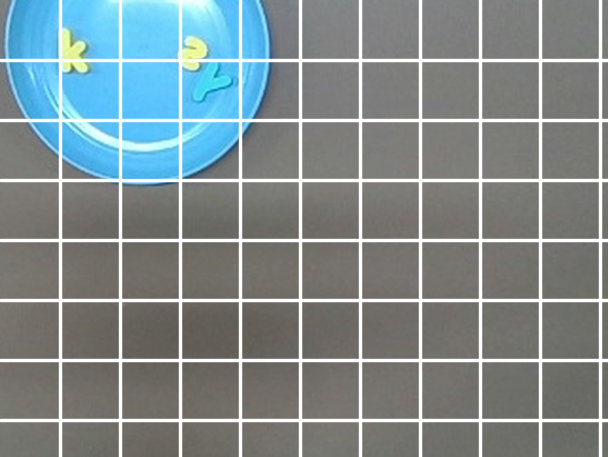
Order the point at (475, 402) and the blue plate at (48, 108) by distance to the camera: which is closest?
The blue plate at (48, 108).

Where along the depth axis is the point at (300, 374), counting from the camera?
24.9 in.

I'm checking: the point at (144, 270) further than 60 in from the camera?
No.

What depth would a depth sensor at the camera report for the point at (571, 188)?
23.9 in.

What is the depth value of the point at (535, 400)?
25.7 in.

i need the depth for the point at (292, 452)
25.6 in.

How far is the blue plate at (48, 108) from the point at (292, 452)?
14.1 in.

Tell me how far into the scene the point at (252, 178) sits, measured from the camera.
23.1 in.

